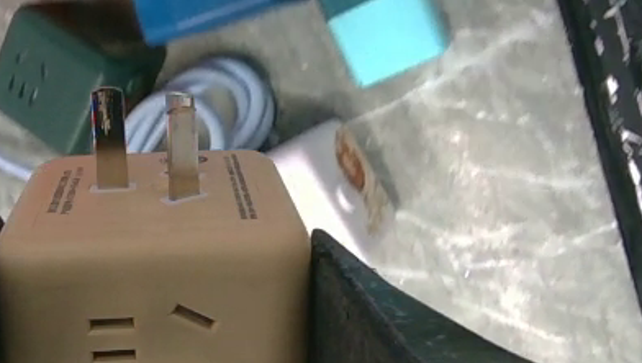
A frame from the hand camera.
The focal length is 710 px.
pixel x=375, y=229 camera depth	307 mm.
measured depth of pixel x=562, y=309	336 mm.
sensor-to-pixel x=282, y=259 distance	122 mm.
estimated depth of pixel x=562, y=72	310 mm.
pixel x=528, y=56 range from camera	311 mm.
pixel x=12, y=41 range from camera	302 mm.
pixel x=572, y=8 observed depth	302 mm.
